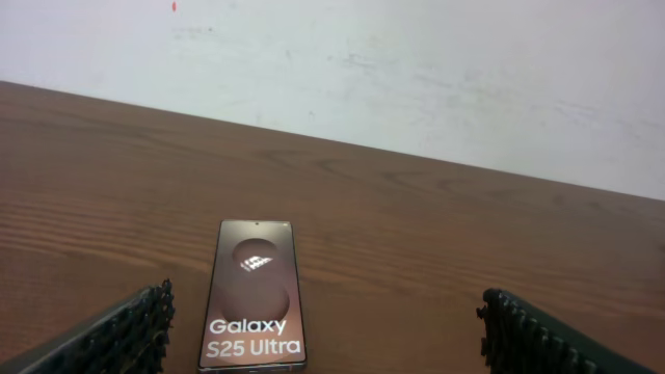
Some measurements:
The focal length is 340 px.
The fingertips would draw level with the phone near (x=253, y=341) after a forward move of 4.0 inches.
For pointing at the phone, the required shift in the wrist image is down.
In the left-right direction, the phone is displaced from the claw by 2.4 inches left.
